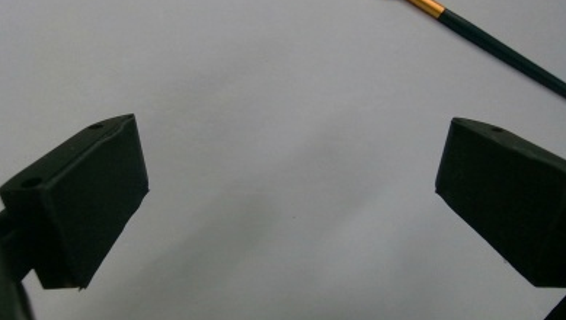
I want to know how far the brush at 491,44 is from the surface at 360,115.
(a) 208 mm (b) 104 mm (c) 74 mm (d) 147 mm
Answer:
(b) 104 mm
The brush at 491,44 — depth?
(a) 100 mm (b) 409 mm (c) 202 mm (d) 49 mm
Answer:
(c) 202 mm
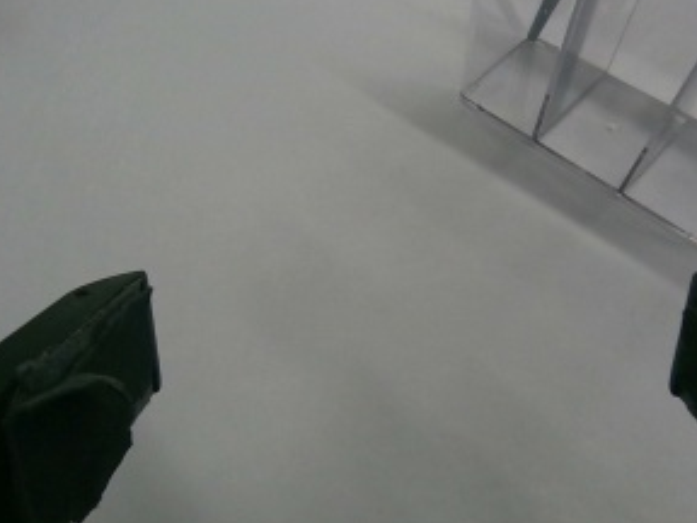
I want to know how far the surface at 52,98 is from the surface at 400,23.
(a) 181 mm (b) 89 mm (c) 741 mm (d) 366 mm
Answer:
(a) 181 mm
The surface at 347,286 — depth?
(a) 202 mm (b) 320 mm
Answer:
(a) 202 mm
